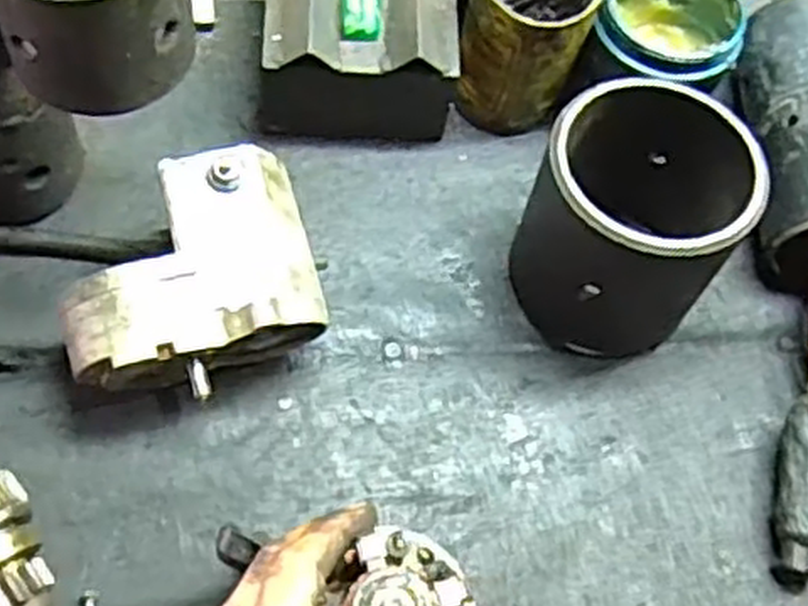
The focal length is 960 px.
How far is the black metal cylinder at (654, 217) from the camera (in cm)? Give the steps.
Edges: (688, 86), (592, 357)
True span ≈ 16.3 cm
Apparent span = √((688 - 592)² + (357 - 86)²) = 288 px
Depth = focal length · true span / apparent span = 960 · 16.3 / 288 = 54.3 cm
